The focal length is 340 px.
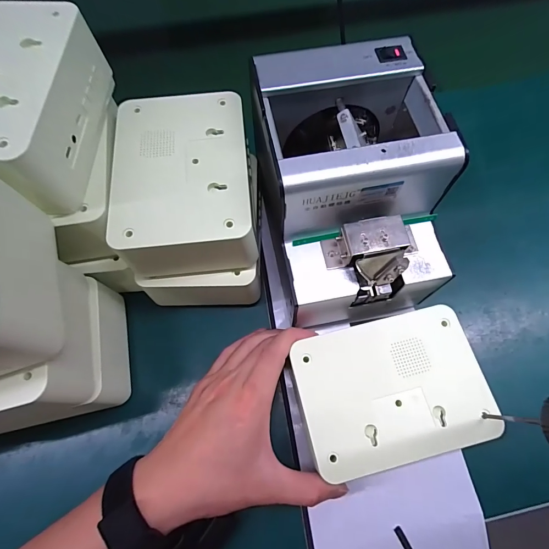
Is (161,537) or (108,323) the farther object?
(108,323)

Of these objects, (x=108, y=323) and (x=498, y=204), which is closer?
(x=108, y=323)

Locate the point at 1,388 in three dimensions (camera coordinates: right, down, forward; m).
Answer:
(-0.155, 0.065, 0.196)

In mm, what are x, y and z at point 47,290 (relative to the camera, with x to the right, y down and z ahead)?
(-135, 10, 205)

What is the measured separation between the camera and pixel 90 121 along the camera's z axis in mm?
256

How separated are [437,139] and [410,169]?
0.027 meters

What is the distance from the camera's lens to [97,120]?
26.4 centimetres

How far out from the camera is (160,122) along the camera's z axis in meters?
0.276

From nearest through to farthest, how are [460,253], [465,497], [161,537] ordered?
[161,537] → [465,497] → [460,253]

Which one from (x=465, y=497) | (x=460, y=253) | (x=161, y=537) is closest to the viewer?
(x=161, y=537)

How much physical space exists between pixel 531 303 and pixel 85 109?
0.425 meters

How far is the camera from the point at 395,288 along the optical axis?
0.871 ft

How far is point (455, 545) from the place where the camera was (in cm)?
26.2

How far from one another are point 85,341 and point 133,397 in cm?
8.9

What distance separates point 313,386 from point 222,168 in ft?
0.587

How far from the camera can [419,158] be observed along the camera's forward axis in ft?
0.719

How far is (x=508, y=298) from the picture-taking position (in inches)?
13.09

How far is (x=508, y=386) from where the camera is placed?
0.994 ft

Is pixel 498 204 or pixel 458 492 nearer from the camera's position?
pixel 458 492

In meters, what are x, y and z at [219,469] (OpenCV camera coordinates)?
(-0.036, 0.128, 0.222)

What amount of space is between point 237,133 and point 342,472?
26.4 centimetres

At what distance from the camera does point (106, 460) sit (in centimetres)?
28.9

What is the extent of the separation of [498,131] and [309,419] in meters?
0.406
